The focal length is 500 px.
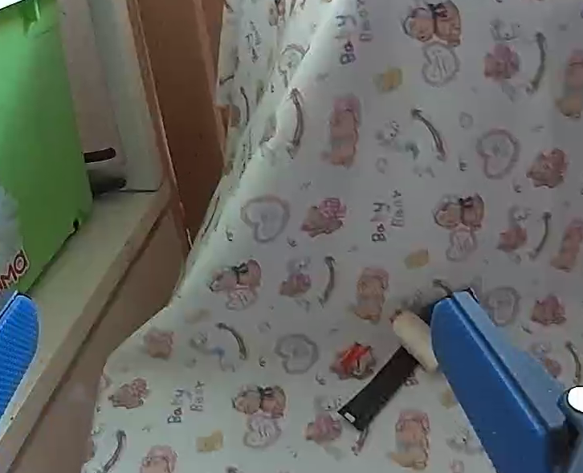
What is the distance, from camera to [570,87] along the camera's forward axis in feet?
0.920

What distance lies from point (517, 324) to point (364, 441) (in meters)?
0.156

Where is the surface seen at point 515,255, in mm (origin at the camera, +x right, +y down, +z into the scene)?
(172, 20, 352)

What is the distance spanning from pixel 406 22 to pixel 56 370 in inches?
14.12

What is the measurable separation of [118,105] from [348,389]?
362 millimetres

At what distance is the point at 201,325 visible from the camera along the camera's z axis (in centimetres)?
36.7

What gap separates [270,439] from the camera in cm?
31.1

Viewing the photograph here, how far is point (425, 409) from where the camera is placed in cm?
31.7

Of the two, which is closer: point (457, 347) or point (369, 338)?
point (457, 347)

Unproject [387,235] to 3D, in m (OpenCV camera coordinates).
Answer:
(0.069, 0.001, 0.350)

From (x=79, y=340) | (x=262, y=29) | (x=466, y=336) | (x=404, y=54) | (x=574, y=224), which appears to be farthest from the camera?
(x=262, y=29)

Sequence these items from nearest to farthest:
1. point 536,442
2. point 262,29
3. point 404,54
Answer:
point 536,442 → point 404,54 → point 262,29

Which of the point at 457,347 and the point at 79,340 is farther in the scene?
the point at 79,340

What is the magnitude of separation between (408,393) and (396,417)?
0.90 inches

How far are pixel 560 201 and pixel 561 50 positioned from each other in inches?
4.42

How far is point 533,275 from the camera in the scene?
36.1 cm

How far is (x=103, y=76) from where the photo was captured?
0.468 metres

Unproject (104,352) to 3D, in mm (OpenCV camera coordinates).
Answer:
(-171, 115, 434)

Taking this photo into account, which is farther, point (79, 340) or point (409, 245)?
point (79, 340)

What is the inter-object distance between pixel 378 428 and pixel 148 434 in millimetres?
155

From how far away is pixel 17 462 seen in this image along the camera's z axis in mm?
302

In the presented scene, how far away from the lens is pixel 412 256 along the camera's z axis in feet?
1.161

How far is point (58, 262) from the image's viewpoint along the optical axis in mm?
444
